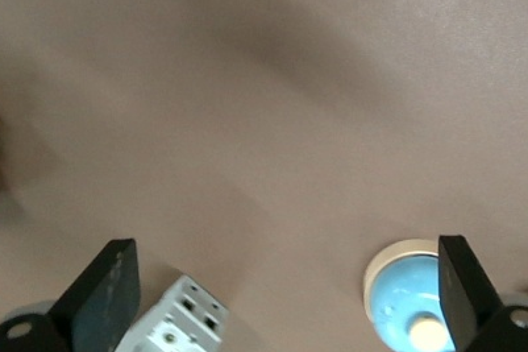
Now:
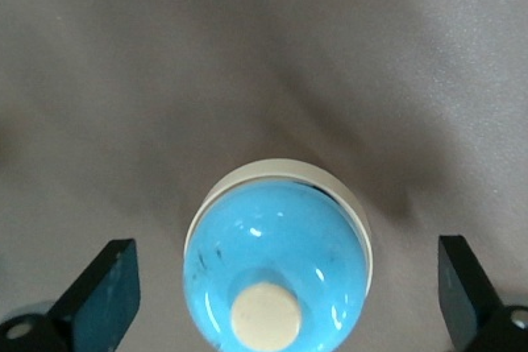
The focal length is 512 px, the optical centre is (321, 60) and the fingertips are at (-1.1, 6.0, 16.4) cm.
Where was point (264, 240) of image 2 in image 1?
[412, 294]
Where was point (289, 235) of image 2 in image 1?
[425, 289]
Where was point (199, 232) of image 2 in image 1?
[376, 298]
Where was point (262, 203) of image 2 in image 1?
[405, 274]
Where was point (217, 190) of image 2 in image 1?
[374, 269]
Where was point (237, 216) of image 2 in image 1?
[395, 286]
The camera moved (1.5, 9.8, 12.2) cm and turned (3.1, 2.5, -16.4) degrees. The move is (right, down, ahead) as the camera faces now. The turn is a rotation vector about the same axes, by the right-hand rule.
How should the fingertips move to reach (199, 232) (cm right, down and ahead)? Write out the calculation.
In image 1: (376, 298)
Lens distortion: small
Without the rotation = (376, 298) rotated by (-3.1, -2.5, 16.4) degrees = (280, 335)
Shift in y = 335 - 232 = 103 px
Pixels from centre = 335 - 60 = 275 px
Depth = (focal length * move down - pixels from centre * move ahead) / shift = (512 * 9.8 - 275 * 12.2) / 103 = (5017.6 - 3355) / 103 = 1662.6 / 103 = 16.1 cm
Right of the camera = (x - centre x) * depth / focal length = (199 - 321) * 16.1 / 512 = -3.8 cm
Down from the camera = (y - centre y) * depth / focal length = (232 - 60) * 16.1 / 512 = 5.4 cm
Offset = (right, down, depth) - fingertips = (-3.8, 5.4, 16.1) - (-1.1, 6.0, 16.4) = (-2.7, -0.6, -0.3) cm
Between the fingers? maybe
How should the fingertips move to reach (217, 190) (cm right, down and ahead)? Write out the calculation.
In image 1: (374, 269)
Lens distortion: small
Without the rotation = (374, 269) rotated by (-3.1, -2.5, 16.4) degrees = (286, 305)
Shift in y = 305 - 190 = 115 px
Pixels from centre = 305 - 60 = 245 px
Depth = (focal length * move down - pixels from centre * move ahead) / shift = (512 * 9.8 - 245 * 12.2) / 115 = (5017.6 - 2989) / 115 = 2028.6 / 115 = 17.6 cm
Right of the camera = (x - centre x) * depth / focal length = (217 - 321) * 17.6 / 512 = -3.6 cm
Down from the camera = (y - centre y) * depth / focal length = (190 - 60) * 17.6 / 512 = 4.5 cm
Offset = (right, down, depth) - fingertips = (-3.6, 4.5, 17.6) - (-1.1, 6.0, 16.4) = (-2.5, -1.5, 1.2) cm
Between the fingers? no
